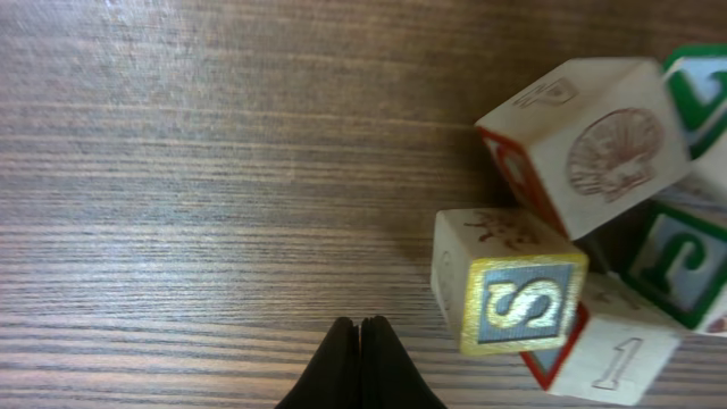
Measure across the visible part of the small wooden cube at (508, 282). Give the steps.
True span ≈ 3.9 cm
Opposite edges: (508, 209), (508, 351)
Span in pixels = 351 - 209 = 142 px
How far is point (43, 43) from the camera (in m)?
0.090
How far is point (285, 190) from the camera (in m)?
0.108
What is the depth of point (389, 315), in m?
0.127
